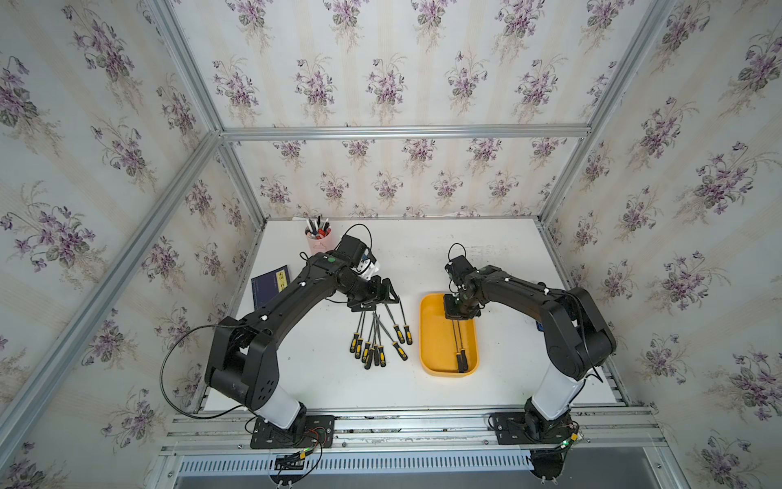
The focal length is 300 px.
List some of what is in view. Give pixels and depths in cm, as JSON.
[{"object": "diagonal flat file", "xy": [401, 352], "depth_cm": 87.2}, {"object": "pens in cup", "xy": [315, 230], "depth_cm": 106.3}, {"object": "pink pen cup", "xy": [316, 246], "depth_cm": 103.8}]
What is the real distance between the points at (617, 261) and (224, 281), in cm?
126.1
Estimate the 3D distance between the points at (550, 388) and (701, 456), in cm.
42.0
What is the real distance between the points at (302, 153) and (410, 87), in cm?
42.7
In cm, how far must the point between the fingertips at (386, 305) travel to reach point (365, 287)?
11.8
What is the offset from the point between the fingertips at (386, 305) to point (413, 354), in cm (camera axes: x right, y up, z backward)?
7.6, -15.4, -5.5
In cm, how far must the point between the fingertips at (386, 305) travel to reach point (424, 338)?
18.2
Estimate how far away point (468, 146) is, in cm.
104.0
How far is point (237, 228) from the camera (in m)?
1.109
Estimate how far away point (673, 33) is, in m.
0.716
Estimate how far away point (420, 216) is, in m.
1.277
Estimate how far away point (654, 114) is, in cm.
77.2
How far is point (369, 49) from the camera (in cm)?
81.5
